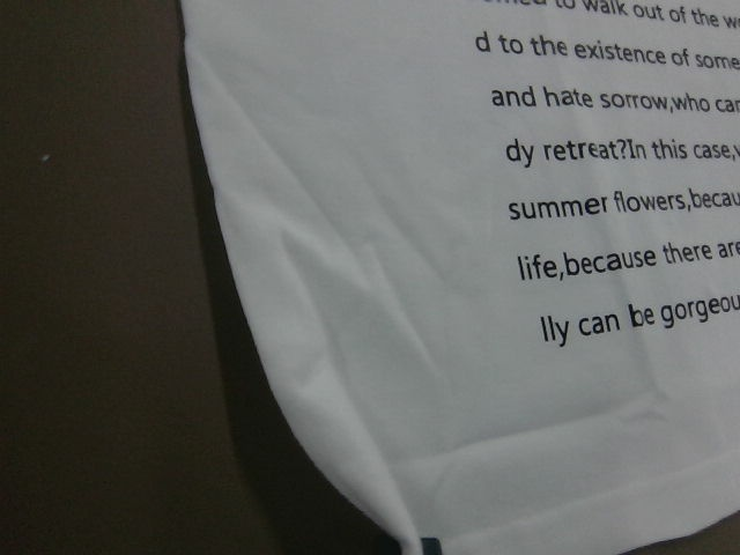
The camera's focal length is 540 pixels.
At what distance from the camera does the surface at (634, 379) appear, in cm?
roughly 20.4 centimetres
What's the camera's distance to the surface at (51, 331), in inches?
roughly 5.6 inches
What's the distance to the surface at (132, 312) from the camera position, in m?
roughly 0.151 metres
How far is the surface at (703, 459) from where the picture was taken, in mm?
roughly 210 millimetres
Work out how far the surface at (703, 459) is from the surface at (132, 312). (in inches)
roughly 8.5 inches
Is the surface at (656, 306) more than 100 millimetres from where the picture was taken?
yes
